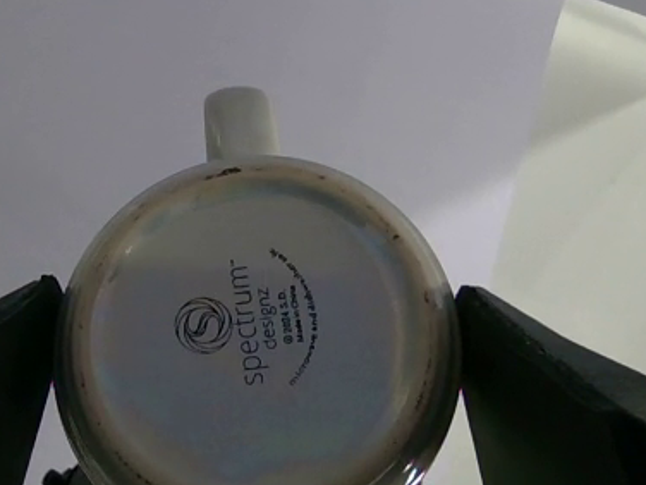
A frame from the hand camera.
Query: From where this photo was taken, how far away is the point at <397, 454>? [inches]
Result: 5.0 in
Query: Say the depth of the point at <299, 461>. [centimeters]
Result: 12.5 cm
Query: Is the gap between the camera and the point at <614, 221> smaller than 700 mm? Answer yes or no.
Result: no
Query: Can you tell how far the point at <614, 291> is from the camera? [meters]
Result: 1.042 m
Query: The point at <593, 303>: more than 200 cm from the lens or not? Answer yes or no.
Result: no
